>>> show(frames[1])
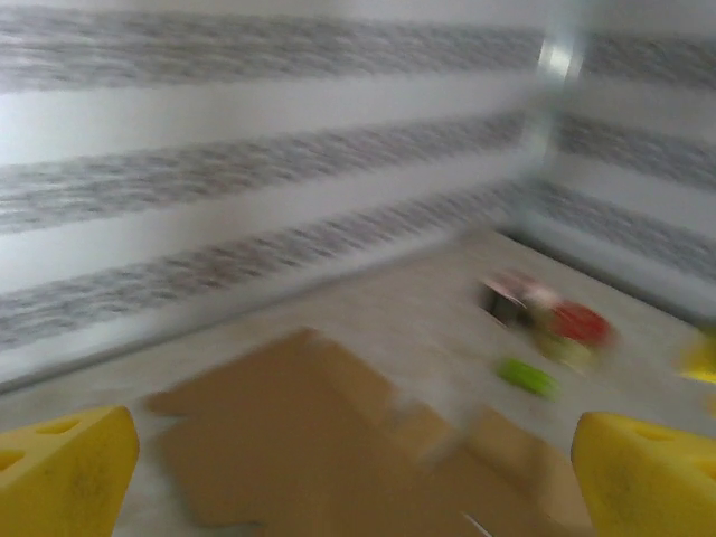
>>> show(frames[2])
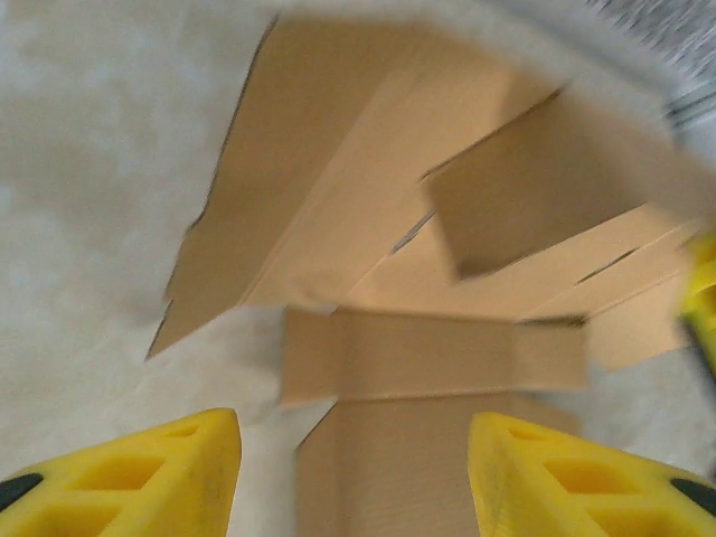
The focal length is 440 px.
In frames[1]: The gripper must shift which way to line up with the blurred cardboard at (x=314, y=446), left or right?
left
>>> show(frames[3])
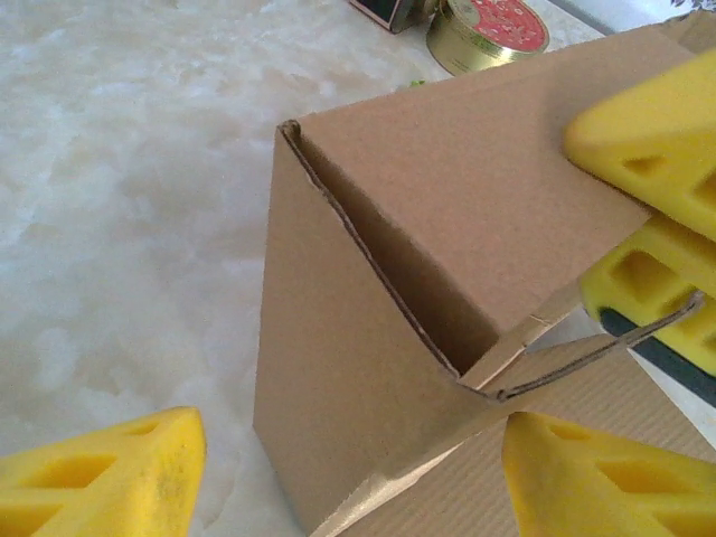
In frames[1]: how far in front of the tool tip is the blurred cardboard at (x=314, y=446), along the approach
9.8in
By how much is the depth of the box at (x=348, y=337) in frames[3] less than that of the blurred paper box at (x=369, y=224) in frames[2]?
4.0in
